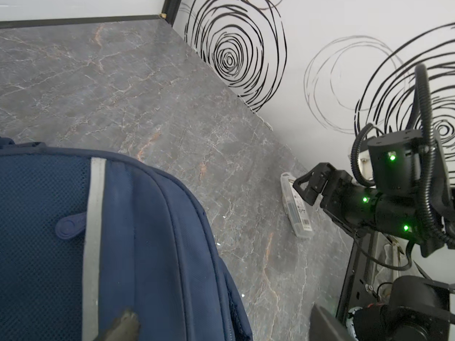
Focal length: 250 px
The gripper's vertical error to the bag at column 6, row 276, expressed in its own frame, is 1.1 inches down.
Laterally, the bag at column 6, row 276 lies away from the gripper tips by 5.1 inches left.
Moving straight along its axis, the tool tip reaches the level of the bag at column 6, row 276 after 1.9 inches.
